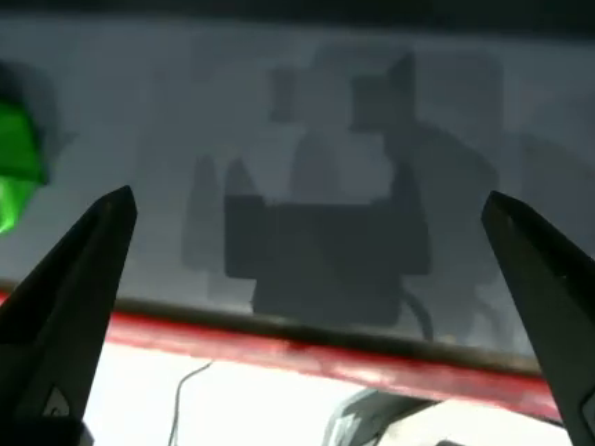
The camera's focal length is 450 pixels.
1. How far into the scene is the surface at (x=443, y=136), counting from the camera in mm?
196
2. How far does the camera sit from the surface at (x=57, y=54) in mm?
215
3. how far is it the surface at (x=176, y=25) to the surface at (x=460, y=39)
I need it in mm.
128
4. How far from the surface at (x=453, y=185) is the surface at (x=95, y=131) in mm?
162
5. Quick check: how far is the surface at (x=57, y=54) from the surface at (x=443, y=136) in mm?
184
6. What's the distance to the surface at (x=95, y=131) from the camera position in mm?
208
